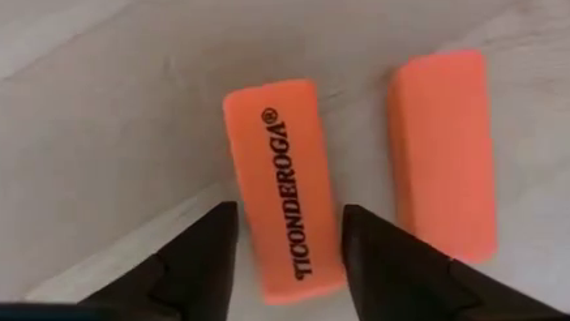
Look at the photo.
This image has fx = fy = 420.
Query: What's the distance between the surface at x=513, y=116 and the plain eraser @ x=442, y=154? Round it. Reply in plain English.
Result: Around 1 in.
Query: Which one is more in the foreground, the surface at x=311, y=272 or the surface at x=511, y=221? Reply in plain English.
Result: I'd say the surface at x=311, y=272.
Query: So how far away from us is the surface at x=513, y=116 in this picture? Round it. Reply in plain English.
Result: Estimated at 5 in.
Query: What's the z-distance of the plain eraser @ x=442, y=154 from the camera? Round it. Reply in plain English.
Result: About 4 in.
Query: distance from camera to the surface at x=525, y=7? Round it. Reply in plain English.
Result: Looks like 4 in.
Query: Where along the depth axis is the surface at x=198, y=122, counting from the camera? Round it. Reply in plain English.
Result: 4 in.
